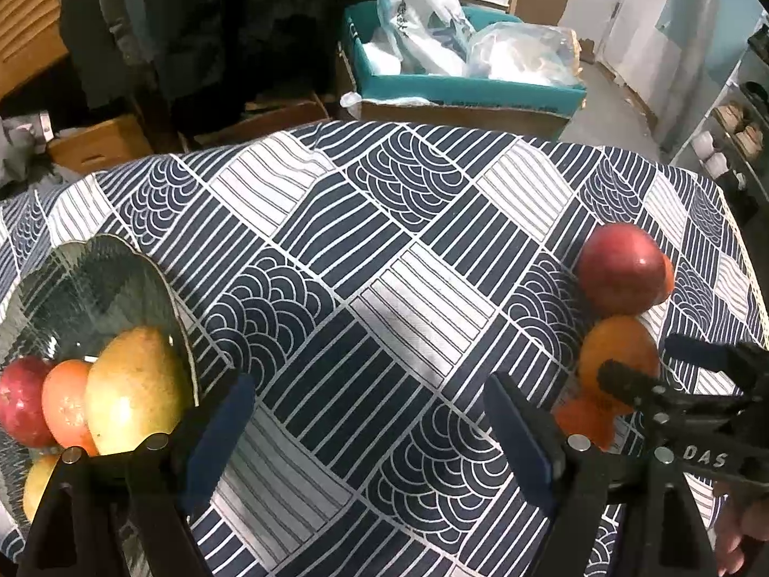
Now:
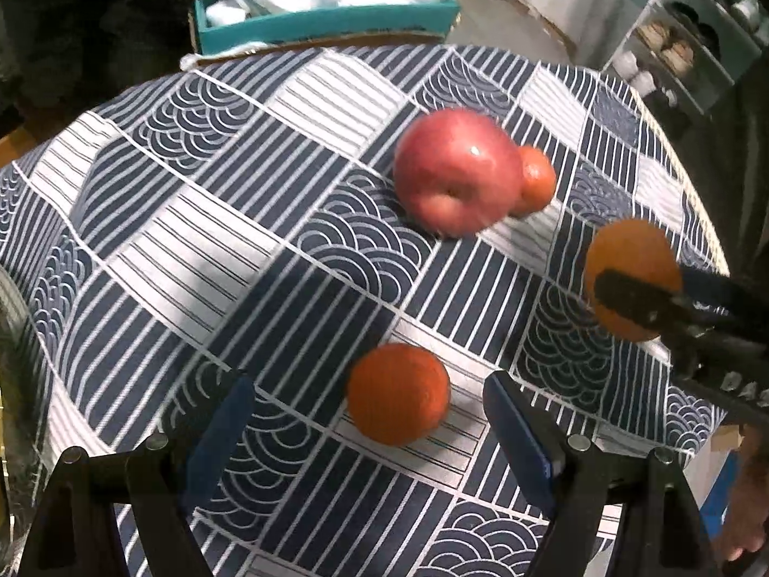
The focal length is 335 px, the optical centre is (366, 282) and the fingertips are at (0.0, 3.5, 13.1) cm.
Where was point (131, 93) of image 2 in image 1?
[332, 127]
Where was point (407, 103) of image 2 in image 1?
[574, 199]
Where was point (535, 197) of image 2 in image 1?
[665, 294]
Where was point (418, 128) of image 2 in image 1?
[603, 235]
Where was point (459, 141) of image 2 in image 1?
[638, 256]
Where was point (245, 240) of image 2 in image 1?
[469, 302]
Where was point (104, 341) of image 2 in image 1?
[343, 378]
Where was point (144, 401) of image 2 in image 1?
[380, 435]
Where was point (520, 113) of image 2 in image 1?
[645, 214]
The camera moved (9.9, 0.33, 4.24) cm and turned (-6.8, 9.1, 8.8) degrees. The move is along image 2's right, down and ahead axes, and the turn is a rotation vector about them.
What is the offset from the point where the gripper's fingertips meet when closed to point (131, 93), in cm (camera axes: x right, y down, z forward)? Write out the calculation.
Same point in image 1: (332, 127)
Lens distortion: too large to triangulate
Estimated depth ≈ 17.9 cm
Right of the camera ≈ -18.2 cm
Down from the camera ≈ -14.6 cm
From the fingertips = (right, down, depth) - fingertips = (-18.2, -14.6, 17.9) - (0.0, 3.5, 13.1) = (-18.2, -18.1, 4.8) cm
Would the fingertips close on that exact spot? no
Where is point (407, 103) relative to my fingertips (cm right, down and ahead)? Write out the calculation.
Same point in image 1: (574, 199)
Lens distortion: too large to triangulate
Estimated depth ≈ 22.2 cm
Right of the camera ≈ 3.1 cm
Down from the camera ≈ -13.3 cm
From the fingertips = (right, down, depth) - fingertips = (3.1, -13.3, 22.2) - (0.0, 3.5, 13.1) = (3.1, -16.8, 9.1) cm
Would the fingertips close on that exact spot? no
